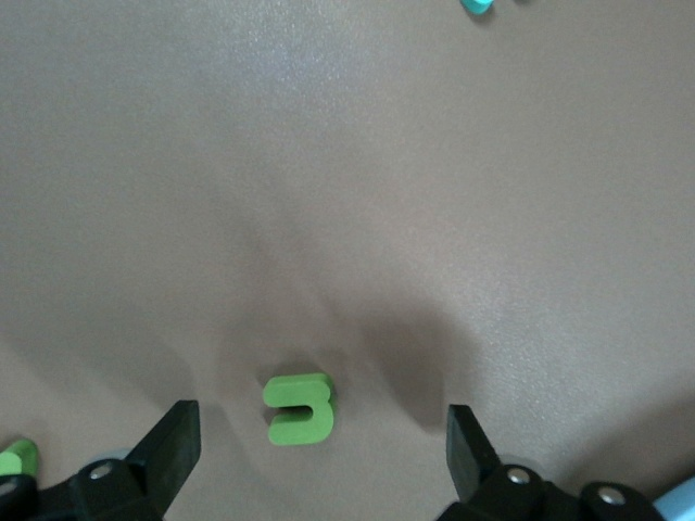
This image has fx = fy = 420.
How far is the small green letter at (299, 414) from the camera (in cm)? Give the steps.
Physical span ≈ 2.4 cm
Edge pixels: (296, 376), (302, 444)
Span in the image = √((302 - 296)² + (444 - 376)²) = 68 px
Distance from the camera = focal length × physical span / span in the image = 420 × 2.4 / 68 = 14.8 cm
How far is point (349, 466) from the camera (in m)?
0.158
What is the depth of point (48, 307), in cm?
15.4
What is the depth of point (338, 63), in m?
0.141
